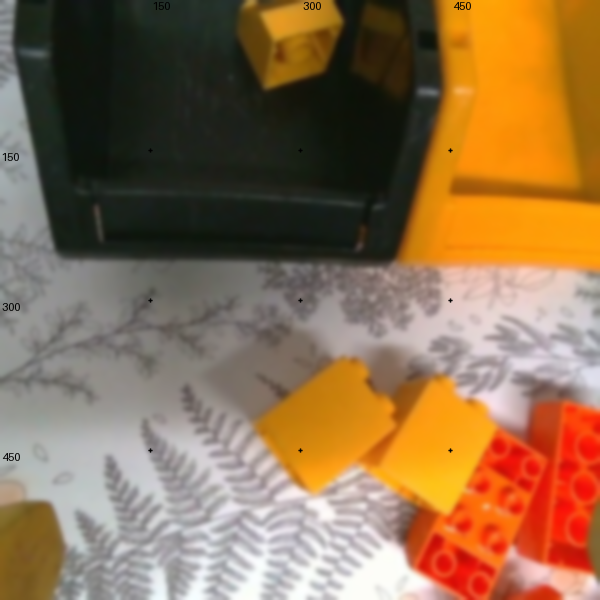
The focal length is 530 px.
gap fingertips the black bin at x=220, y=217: 4.6 in
